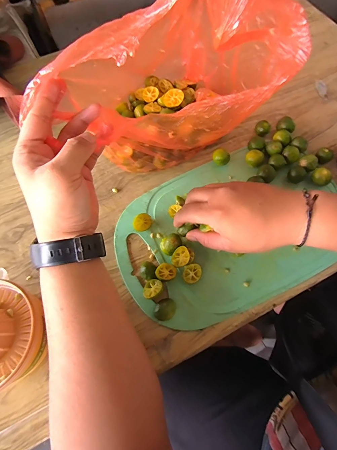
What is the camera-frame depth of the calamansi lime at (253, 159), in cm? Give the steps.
Edges: (245, 158), (264, 158)
Actual span across the line of sight ≈ 2.9 cm
Span in the image = 264 - 245 = 19 px
Focal length ≈ 270 px
Distance from the camera = focal length * actual span / span in the image = 270 * 2.9 / 19 = 41.2 cm
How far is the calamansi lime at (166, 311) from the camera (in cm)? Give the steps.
Edges: (165, 298), (165, 321)
Actual span across the line of sight ≈ 2.7 cm
Span in the image = 321 - 298 = 23 px
Distance from the camera = focal length * actual span / span in the image = 270 * 2.7 / 23 = 31.7 cm
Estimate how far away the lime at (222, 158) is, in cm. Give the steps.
Edges: (212, 157), (230, 157)
Actual span across the line of sight ≈ 2.8 cm
Span in the image = 230 - 212 = 18 px
Distance from the camera = focal length * actual span / span in the image = 270 * 2.8 / 18 = 42.0 cm
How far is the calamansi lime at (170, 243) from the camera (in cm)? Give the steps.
Edges: (178, 235), (162, 252)
Actual span across the line of sight ≈ 3.1 cm
Span in the image = sqrt((178 - 162)^2 + (252 - 235)^2) = 23 px
Distance from the camera = focal length * actual span / span in the image = 270 * 3.1 / 23 = 36.4 cm
